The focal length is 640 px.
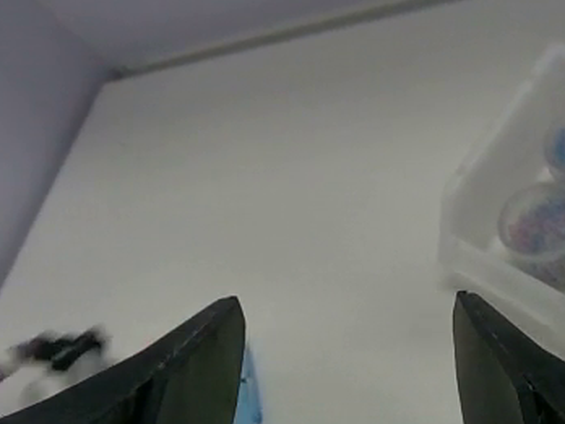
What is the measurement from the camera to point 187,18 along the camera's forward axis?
0.902 metres

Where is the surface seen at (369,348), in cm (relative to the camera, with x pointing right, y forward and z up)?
(6.8, 49.8, -10.7)

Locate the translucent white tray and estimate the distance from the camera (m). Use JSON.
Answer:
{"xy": [497, 262], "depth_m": 0.419}

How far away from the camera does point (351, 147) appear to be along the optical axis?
623mm

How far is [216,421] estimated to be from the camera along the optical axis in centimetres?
12.4

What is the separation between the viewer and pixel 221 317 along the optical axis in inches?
5.12

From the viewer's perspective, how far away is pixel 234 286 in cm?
62.1

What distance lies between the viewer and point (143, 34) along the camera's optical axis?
969mm

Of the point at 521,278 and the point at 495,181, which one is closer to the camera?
the point at 521,278

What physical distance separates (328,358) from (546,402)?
447mm

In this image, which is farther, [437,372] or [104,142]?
[104,142]

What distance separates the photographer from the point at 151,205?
30.30 inches

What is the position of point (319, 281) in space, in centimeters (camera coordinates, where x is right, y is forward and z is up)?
(3.3, 56.2, -6.1)

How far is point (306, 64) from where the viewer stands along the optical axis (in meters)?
0.736

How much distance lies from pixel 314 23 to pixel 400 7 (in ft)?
0.409

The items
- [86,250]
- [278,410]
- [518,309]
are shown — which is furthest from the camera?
[86,250]

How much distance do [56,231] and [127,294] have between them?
8.24 inches

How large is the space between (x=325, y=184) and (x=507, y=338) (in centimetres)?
51.4
